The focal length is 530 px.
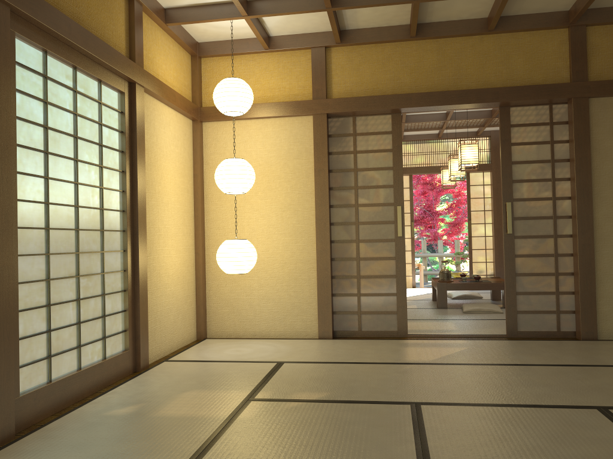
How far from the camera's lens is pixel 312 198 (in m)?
5.30

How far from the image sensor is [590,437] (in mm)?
2496

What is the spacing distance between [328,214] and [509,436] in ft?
9.91

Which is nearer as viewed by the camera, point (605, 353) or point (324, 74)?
point (605, 353)

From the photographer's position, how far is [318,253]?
5.24m

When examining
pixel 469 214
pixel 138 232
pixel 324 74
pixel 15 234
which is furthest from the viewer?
pixel 469 214

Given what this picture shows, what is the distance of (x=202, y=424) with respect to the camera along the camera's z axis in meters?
2.81

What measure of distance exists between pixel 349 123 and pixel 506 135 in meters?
1.53

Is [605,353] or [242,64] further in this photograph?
[242,64]

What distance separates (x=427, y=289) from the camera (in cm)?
995

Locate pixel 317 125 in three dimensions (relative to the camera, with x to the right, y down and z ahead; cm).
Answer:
(11, -103, 526)

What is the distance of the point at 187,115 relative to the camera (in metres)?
5.17

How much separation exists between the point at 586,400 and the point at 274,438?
184 cm

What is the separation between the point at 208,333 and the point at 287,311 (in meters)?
0.86

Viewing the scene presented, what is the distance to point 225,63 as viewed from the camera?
5.47 meters

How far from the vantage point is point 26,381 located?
290 cm

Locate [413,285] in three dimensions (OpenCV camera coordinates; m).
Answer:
(2.12, 1.12, 10.47)

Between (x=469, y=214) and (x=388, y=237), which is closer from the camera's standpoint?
(x=388, y=237)

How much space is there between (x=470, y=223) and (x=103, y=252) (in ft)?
26.3

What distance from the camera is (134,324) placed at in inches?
160

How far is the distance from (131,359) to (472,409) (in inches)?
97.6

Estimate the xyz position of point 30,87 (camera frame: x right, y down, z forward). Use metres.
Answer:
(-1.56, -0.80, 3.00)

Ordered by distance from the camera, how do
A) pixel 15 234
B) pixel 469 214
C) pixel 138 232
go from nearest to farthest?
pixel 15 234 → pixel 138 232 → pixel 469 214
